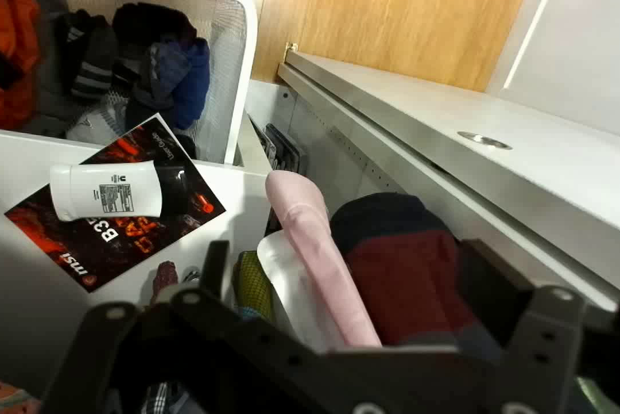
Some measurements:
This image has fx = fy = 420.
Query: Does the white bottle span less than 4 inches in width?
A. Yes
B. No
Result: A. Yes
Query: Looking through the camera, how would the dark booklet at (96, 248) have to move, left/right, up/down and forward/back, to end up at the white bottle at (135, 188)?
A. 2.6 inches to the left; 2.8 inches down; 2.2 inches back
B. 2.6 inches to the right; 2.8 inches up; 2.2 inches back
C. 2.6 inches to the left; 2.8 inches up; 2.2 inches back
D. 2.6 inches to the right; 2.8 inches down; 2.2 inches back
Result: B. 2.6 inches to the right; 2.8 inches up; 2.2 inches back
